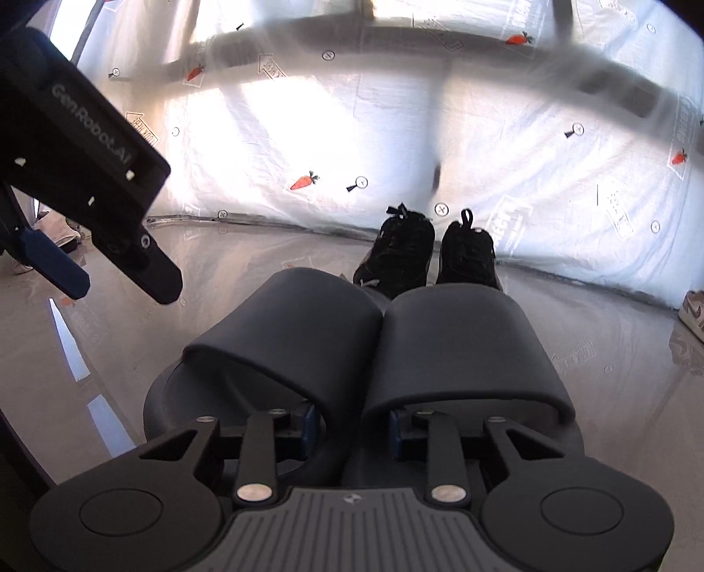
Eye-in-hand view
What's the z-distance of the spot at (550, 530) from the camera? Somewhere near 4.2 cm.
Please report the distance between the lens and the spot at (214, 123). Roughly 72.8 cm from the viewpoint.
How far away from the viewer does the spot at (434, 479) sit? Depth: 6.1 cm.
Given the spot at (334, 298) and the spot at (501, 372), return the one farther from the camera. The spot at (334, 298) is further away.
